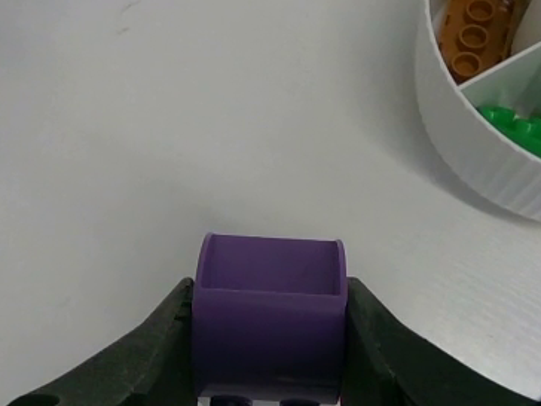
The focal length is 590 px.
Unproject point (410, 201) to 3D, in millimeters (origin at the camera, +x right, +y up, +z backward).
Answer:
(71, 1, -297)

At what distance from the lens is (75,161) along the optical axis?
331mm

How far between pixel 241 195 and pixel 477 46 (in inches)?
5.40

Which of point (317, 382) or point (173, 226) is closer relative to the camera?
point (317, 382)

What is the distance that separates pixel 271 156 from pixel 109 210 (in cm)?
9.3

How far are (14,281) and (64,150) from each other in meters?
0.08

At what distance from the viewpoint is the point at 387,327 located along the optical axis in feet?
0.35

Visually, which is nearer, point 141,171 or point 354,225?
point 354,225

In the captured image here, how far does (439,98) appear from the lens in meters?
0.23

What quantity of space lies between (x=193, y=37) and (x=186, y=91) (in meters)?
0.03

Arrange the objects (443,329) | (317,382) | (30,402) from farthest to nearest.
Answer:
1. (443,329)
2. (317,382)
3. (30,402)

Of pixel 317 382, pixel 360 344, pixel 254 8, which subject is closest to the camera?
pixel 360 344

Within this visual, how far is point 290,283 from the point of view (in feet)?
0.44

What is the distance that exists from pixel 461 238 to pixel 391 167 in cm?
5.0

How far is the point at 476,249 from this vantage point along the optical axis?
0.937 ft

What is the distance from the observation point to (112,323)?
304 millimetres

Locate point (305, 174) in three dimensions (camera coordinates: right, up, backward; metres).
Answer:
(0.018, 0.015, -0.309)

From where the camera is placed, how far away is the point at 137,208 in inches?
12.53

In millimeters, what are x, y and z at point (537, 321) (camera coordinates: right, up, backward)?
(126, -56, -273)

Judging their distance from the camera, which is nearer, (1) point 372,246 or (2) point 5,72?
(1) point 372,246

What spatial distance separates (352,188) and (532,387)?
0.415ft

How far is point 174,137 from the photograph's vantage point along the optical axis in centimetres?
32.5

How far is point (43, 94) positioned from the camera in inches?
13.60
